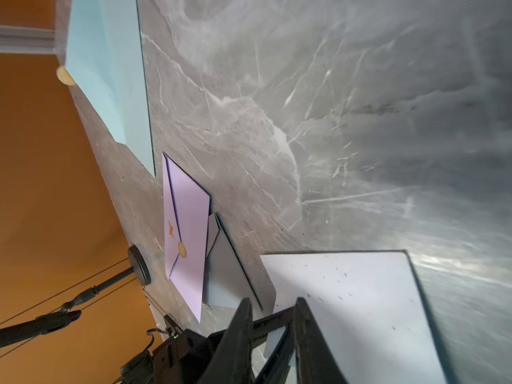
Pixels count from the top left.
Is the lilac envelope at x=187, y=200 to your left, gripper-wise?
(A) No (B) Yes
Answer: B
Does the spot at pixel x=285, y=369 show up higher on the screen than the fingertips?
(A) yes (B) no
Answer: B
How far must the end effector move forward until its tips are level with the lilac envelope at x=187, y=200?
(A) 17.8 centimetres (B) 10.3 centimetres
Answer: A
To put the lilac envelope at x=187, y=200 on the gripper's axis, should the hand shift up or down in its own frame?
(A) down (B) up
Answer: A
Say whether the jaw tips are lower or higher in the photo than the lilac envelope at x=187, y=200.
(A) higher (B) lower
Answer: B
